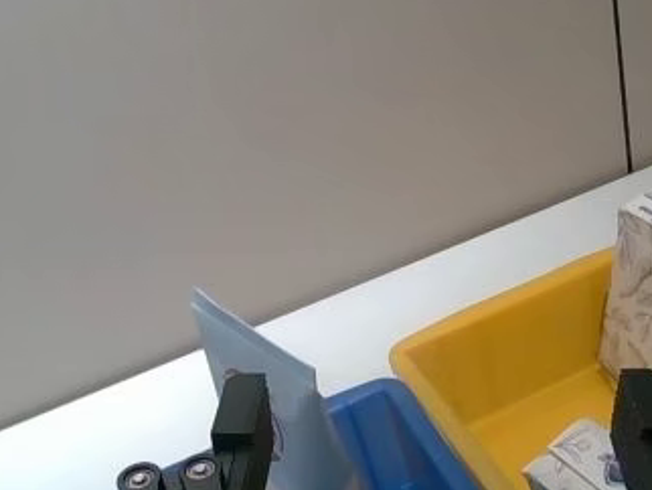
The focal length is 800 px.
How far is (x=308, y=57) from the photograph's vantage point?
54.6 centimetres

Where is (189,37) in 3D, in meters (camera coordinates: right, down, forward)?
(-0.083, -0.127, 0.514)

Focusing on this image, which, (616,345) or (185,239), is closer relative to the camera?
(616,345)

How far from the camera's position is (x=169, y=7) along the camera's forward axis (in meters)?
0.50

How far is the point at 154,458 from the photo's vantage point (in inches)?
19.15

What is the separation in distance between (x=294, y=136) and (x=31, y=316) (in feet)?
0.70

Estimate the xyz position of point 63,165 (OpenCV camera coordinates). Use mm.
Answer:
(-160, -48, 517)

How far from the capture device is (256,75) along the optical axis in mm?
539

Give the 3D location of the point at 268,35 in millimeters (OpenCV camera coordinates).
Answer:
(-36, -134, 531)

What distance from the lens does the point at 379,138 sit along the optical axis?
0.59 meters

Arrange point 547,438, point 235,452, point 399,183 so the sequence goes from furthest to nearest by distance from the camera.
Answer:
point 399,183
point 547,438
point 235,452

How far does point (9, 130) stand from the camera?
49.7cm

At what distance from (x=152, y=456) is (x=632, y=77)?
18.80 inches

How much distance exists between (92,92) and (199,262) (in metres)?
0.14

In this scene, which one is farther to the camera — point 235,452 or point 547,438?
point 547,438

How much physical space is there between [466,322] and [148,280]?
0.805 feet

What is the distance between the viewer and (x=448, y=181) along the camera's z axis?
0.63 m

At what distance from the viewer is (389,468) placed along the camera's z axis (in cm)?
41.0

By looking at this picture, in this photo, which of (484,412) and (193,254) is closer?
(484,412)

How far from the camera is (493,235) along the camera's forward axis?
2.097ft

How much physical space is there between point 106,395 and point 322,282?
0.18m

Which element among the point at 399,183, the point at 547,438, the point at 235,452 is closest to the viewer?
the point at 235,452

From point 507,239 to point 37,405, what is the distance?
370 millimetres
